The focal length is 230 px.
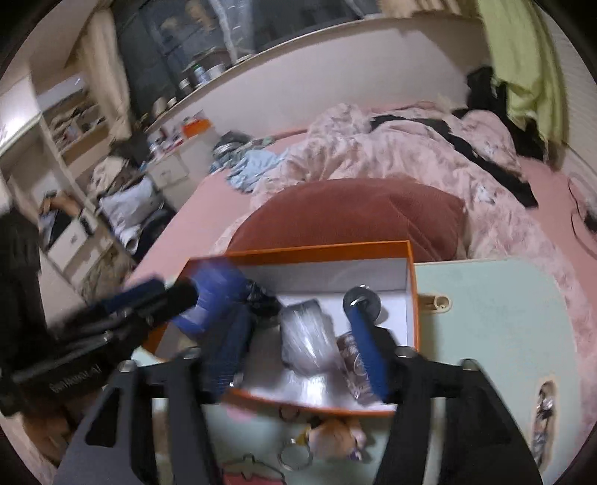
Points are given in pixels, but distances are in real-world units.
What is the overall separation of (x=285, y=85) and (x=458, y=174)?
110.7 centimetres

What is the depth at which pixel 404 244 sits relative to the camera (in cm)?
16.4

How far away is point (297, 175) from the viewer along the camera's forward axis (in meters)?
0.573

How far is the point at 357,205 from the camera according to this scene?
0.267 metres

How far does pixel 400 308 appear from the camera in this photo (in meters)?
0.188

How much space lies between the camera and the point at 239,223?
2.023 feet

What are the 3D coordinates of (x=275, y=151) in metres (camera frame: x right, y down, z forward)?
(-0.112, -0.515, 1.136)

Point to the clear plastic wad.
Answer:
[304, 340]

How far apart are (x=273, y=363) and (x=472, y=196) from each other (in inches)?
17.17

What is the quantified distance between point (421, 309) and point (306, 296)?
11.5 centimetres

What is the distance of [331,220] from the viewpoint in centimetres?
26.9

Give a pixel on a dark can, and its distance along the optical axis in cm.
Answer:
(353,368), 15.2 cm

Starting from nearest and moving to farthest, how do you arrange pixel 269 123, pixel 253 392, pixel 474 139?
pixel 253 392 → pixel 474 139 → pixel 269 123

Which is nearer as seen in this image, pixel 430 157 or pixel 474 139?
pixel 430 157

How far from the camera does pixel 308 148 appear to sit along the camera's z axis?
551mm

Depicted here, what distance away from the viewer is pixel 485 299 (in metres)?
0.159

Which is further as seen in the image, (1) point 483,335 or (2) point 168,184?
(2) point 168,184

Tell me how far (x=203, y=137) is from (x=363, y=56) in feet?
3.525

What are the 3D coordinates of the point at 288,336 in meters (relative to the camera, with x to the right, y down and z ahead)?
(-0.006, 0.072, 0.180)
